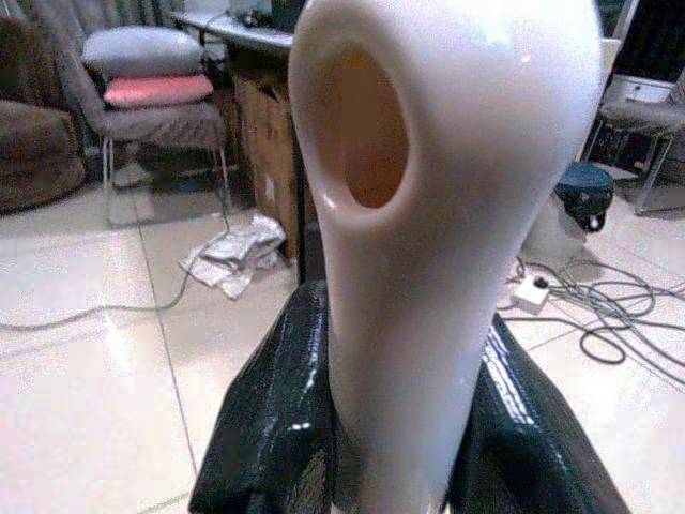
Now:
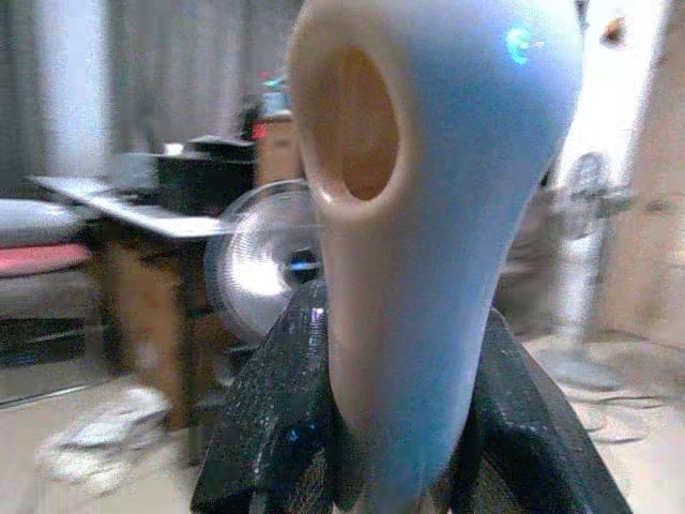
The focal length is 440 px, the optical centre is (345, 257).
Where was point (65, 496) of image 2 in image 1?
[202, 295]
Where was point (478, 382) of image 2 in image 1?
on the gripper
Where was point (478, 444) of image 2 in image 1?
on the gripper
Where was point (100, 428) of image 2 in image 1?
[230, 246]
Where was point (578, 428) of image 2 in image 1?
on the gripper
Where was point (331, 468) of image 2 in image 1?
on the gripper
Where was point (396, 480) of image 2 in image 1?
moved
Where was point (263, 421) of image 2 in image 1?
on the gripper
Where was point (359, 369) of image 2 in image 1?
on the gripper
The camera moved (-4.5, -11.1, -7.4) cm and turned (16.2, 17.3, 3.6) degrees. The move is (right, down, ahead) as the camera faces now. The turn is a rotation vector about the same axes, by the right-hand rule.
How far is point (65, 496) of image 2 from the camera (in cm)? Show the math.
Same point in image 1: (202, 295)
Lens distortion: small
With the camera's turn undone = (202, 295) rotated by (-16.2, -17.3, -3.6) degrees = (21, 463)
Shift in x = 21 − 65 = -44 px
Pixels from centre = 21 − 345 = -324 px
Depth = (focal length × move right − pixels from centre × move ahead) / shift = (440 × (-4.5) − (-324) × (-7.4)) / (-44) = (-1980 − 2397.6) / (-44) = -4377.6 / (-44) = 99.5 cm
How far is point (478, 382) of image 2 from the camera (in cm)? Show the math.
Same point in image 1: it moves with the camera, so can't triangulate
Estimated depth ≈ 6.1 cm
